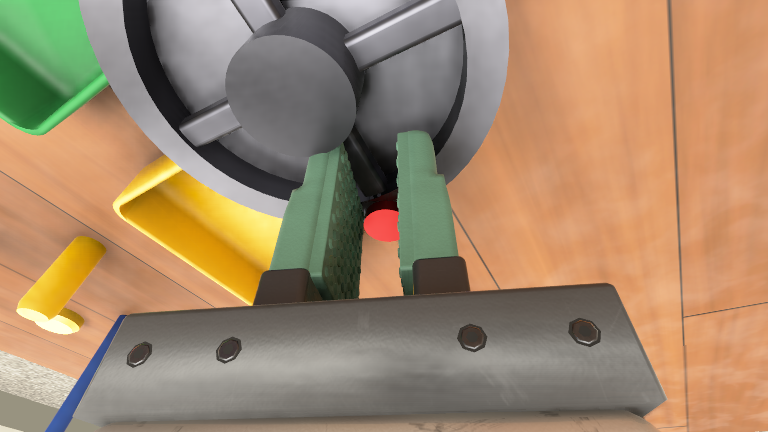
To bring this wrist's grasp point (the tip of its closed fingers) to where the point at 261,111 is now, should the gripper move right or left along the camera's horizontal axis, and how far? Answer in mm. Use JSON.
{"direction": "left", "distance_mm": 33}

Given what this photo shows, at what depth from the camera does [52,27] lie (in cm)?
16.3

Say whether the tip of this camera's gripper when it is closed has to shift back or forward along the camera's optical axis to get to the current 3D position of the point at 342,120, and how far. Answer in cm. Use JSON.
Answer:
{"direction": "back", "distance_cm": 2.6}

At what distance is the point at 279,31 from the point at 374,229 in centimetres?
7.7

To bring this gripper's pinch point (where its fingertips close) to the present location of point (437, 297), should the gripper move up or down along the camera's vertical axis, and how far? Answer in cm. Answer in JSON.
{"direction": "down", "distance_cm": 2.8}

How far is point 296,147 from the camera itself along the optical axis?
112mm

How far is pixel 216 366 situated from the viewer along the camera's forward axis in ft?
0.211

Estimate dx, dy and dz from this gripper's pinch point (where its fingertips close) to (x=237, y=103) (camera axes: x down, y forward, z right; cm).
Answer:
(-1.8, -2.8, -3.9)

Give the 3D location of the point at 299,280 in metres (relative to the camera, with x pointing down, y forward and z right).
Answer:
(0.014, 0.081, -0.019)

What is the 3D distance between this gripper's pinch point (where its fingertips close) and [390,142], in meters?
0.015

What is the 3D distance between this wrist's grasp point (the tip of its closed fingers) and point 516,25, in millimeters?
92

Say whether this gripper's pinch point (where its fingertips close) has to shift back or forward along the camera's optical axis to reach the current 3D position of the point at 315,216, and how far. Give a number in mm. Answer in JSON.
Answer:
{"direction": "back", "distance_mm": 36}

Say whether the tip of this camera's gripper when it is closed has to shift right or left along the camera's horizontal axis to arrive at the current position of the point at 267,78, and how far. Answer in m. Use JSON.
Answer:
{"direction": "left", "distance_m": 0.029}

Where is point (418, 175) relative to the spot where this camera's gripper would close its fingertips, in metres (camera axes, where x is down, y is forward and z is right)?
(0.002, -0.031, 0.011)

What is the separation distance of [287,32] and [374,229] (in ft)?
0.252

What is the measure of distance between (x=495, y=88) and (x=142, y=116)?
113 millimetres

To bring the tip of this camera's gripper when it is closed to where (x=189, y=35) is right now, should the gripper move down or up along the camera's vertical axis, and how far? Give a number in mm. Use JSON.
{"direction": "up", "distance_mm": 42}

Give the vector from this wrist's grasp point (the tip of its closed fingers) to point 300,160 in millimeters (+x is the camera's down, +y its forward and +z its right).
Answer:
(-9, 13, -31)

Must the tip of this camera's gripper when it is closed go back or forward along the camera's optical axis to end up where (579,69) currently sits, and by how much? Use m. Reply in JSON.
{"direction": "forward", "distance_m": 0.035}

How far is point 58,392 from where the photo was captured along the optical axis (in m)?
3.236
